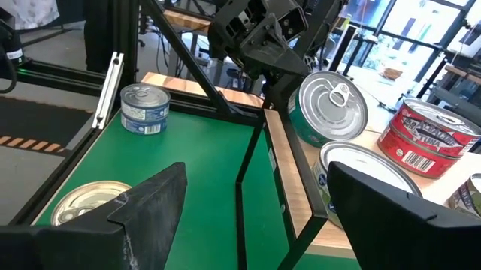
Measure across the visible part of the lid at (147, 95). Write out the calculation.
Physical size ≈ 8.4 cm
Edge pixels: (120, 95), (169, 95)
Size in the image = 169 − 120 = 49 px
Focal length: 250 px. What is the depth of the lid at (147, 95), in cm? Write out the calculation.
Depth = focal length × physical size / size in the image = 250 × 8.4 / 49 = 42.9 cm
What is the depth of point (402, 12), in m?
3.76
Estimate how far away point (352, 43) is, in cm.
377.8
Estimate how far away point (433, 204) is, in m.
0.07
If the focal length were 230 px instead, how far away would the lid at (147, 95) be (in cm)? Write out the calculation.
Depth = focal length × physical size / size in the image = 230 × 8.4 / 49 = 39.4 cm
